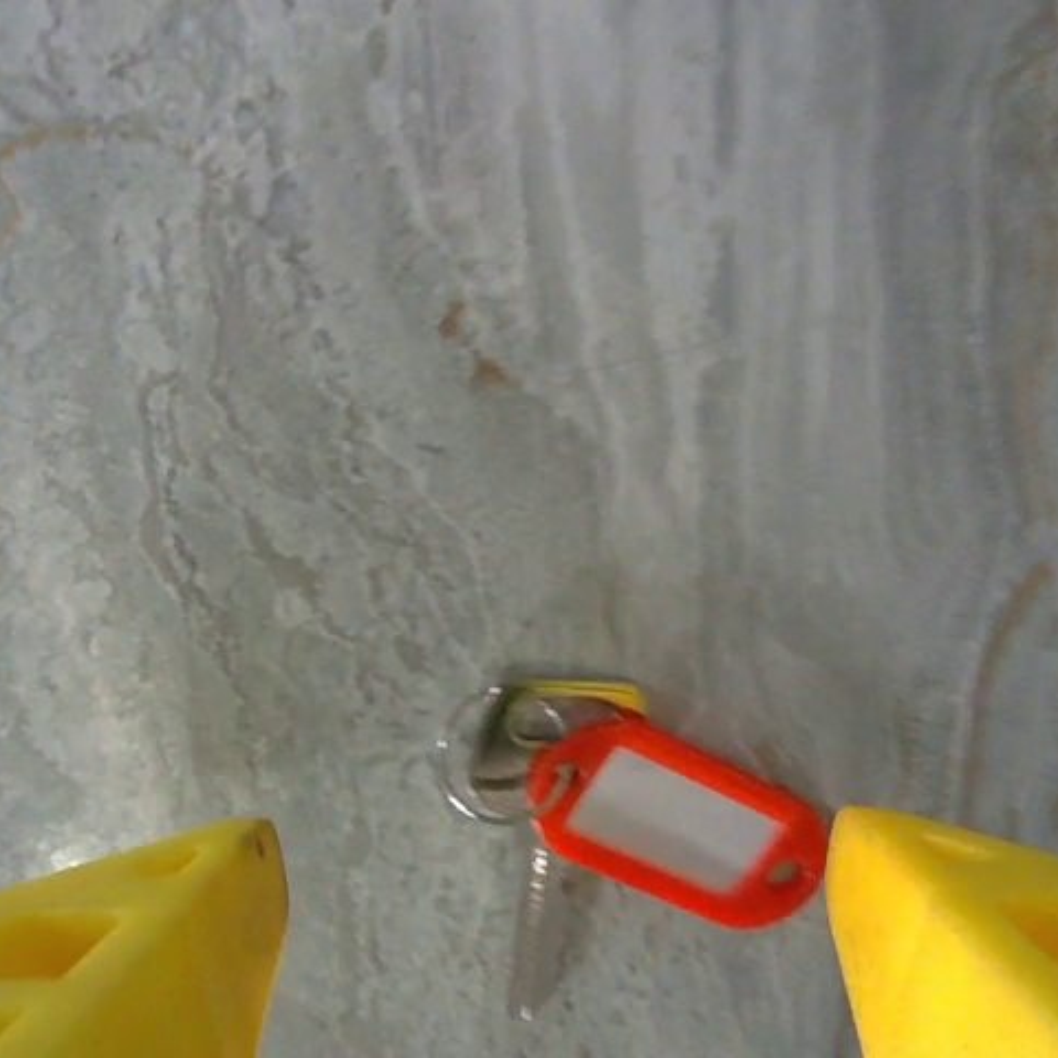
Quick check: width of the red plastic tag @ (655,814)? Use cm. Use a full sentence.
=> For the red plastic tag @ (655,814), the width is 2.1 cm.
